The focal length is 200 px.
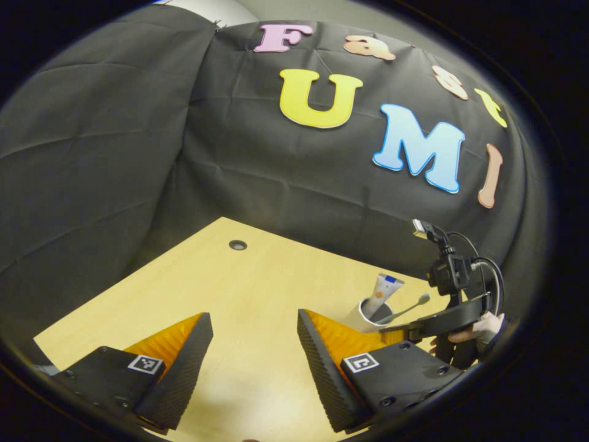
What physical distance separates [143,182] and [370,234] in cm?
100.1

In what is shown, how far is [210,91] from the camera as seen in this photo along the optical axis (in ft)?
2.461

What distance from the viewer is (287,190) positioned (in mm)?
806

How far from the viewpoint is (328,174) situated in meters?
0.761

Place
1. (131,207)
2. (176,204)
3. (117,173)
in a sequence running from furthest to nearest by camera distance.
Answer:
(176,204)
(131,207)
(117,173)

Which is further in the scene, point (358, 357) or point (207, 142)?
point (207, 142)

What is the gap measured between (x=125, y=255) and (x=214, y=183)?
580 millimetres

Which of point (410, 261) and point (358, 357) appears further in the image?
point (410, 261)

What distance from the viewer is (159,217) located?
0.834m

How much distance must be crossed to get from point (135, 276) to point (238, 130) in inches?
30.69

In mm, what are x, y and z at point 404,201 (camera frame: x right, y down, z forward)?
(462, -91, 721)

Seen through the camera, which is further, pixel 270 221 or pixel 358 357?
pixel 270 221

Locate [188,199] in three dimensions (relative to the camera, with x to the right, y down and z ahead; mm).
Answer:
(-546, -134, 904)

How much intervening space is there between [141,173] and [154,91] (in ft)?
1.398

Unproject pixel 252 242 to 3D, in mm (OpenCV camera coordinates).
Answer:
(-144, 86, 665)

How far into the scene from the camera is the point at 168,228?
92.8cm

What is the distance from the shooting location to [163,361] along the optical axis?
0.054 meters

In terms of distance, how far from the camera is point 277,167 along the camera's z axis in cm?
79.3

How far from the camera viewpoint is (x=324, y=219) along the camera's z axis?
802 mm

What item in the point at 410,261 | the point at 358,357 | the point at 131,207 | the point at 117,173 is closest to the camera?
the point at 358,357

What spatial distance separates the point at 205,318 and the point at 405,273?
89.6 centimetres

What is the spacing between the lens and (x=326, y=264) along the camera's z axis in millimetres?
664

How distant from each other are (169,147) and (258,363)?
0.998 metres
